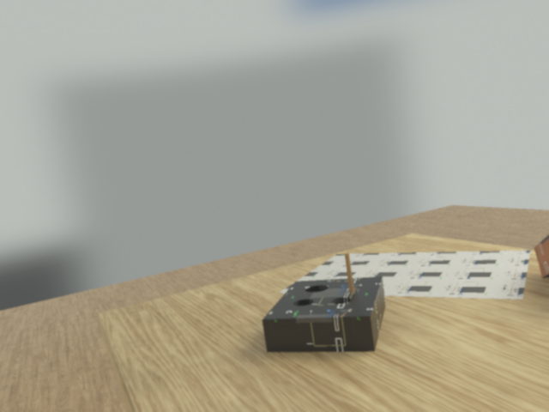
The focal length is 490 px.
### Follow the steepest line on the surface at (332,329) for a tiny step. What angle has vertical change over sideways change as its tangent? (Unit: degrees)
90

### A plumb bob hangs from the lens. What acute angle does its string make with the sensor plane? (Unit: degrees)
6

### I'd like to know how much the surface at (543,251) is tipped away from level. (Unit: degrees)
90

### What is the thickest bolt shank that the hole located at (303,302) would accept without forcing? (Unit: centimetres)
2.1

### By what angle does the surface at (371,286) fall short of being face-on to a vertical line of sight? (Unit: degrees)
0

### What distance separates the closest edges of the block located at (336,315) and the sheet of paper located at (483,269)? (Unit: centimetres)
3.0

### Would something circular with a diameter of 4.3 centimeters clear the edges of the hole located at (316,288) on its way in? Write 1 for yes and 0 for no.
0

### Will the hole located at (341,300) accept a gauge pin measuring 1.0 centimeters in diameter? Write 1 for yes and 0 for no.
1

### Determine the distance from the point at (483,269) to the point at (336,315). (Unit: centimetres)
28.6

